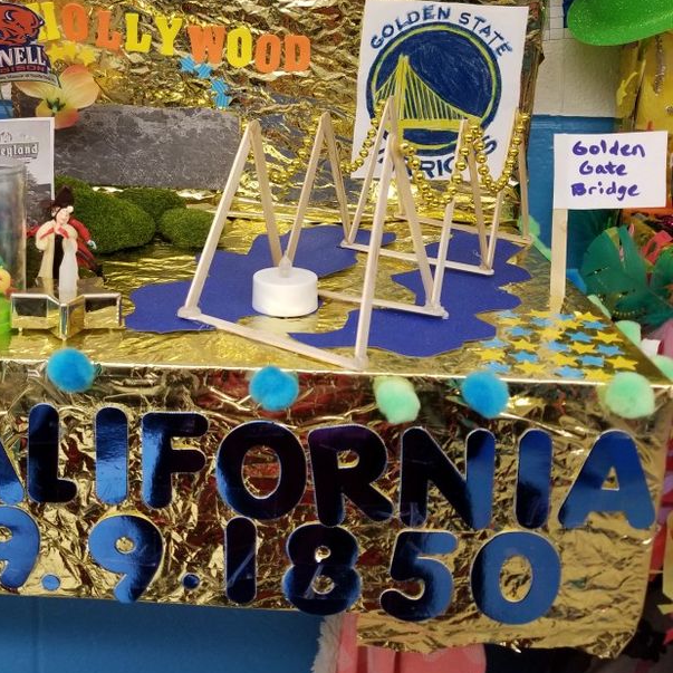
**Question:** Whats the length of the small figurine at x=64, y=246
Tell me briefly.
**Answer:** Around 2.6 in, longest side.

**Question:** How wide do my fingers need to spread to hold the small figurine at x=64, y=246? Tell me briefly.
**Answer:** Close to 1.3 in.

**Question:** what is distance between the gray rock at x=148, y=146 and the small figurine at x=64, y=246
Tell me briefly.
**Answer:** Approximately 8.5 in.

**Question:** What depth does the camera see the small figurine at x=64, y=246 at? Tell me briefly.
**Answer:** Close to 32.3 in.

**Question:** How far does the camera sit from the gray rock at x=148, y=146? Tell me briefly.
**Answer:** 40.2 in or so.

